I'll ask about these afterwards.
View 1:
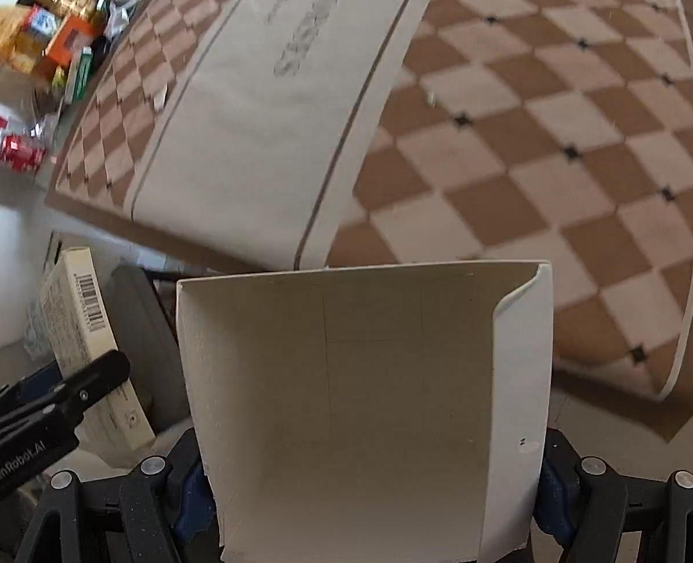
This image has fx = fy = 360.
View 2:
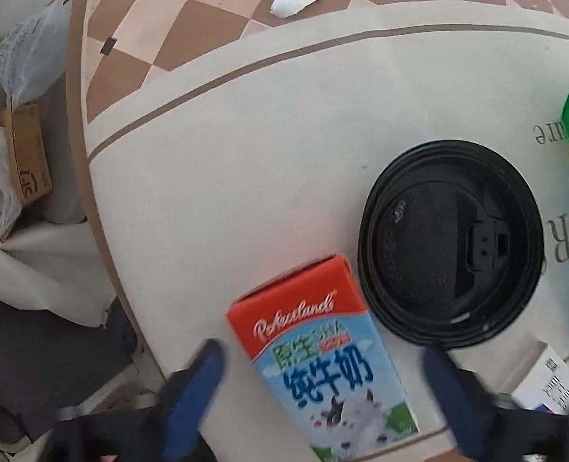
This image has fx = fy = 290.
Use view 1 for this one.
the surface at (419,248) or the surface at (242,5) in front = surface at (419,248)
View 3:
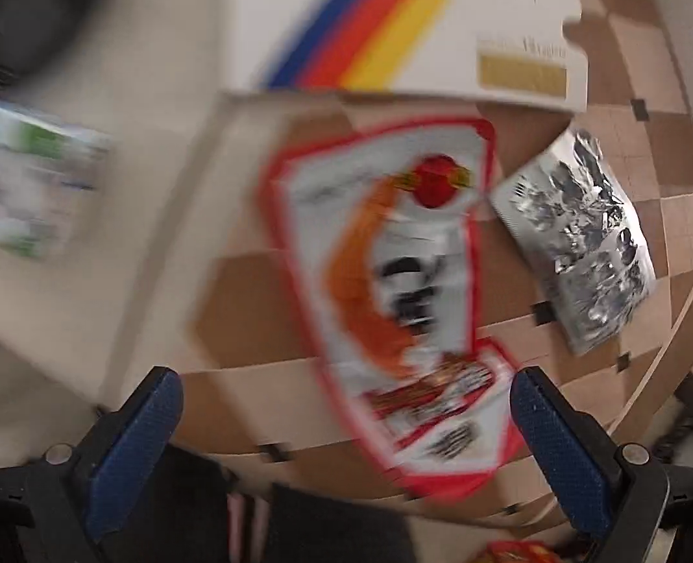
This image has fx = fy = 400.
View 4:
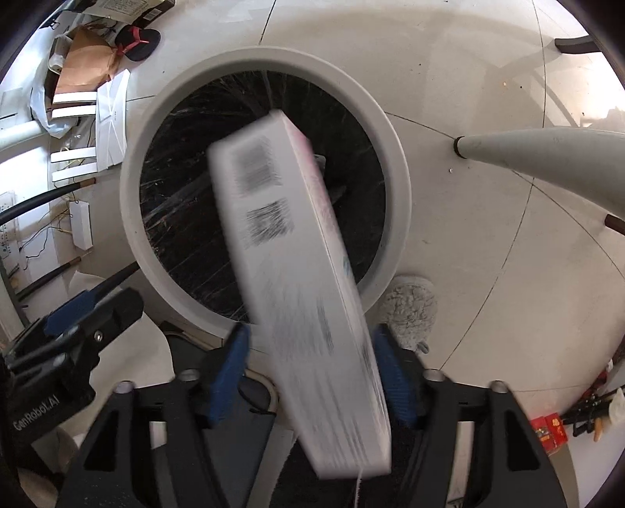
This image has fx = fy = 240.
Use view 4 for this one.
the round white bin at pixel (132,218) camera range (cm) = 18.4
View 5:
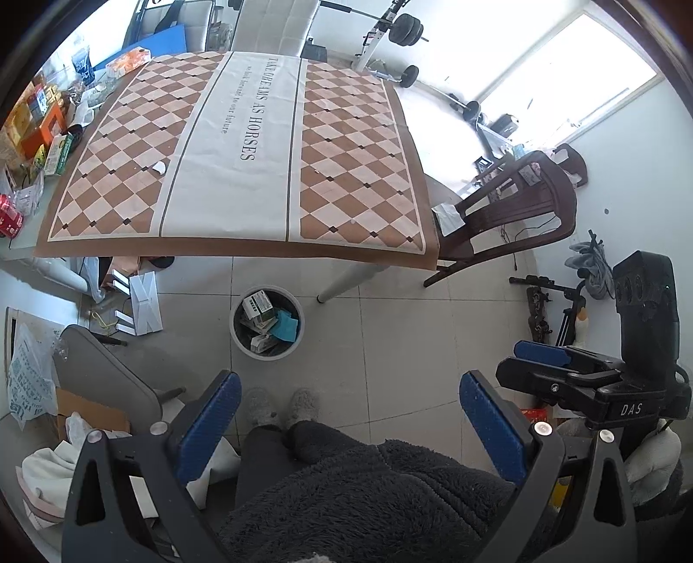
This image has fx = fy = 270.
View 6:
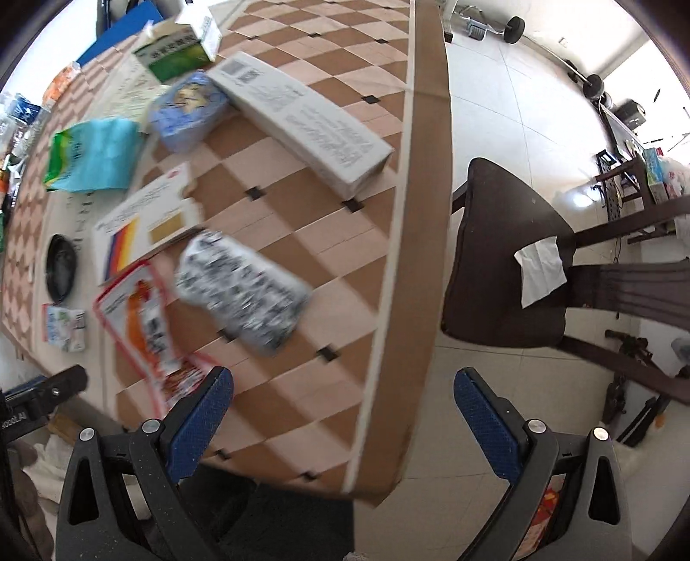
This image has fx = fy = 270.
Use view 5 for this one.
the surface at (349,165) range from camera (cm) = 52.6
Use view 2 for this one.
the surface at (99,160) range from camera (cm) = 13.8
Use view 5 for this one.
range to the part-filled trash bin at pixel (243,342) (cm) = 81.5
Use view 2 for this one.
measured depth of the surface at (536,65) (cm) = 10.5
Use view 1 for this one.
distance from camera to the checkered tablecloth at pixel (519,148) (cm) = 21.2
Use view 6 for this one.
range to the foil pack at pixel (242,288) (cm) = 19.1
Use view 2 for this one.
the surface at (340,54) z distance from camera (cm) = 11.7
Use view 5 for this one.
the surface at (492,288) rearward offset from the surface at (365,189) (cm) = 115.9
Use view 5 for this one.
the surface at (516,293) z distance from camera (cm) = 180.6
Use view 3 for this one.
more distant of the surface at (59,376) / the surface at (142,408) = surface at (59,376)
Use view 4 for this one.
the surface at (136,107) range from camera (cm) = 36.7
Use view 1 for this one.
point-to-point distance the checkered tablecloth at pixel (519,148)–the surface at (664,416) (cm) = 22.4
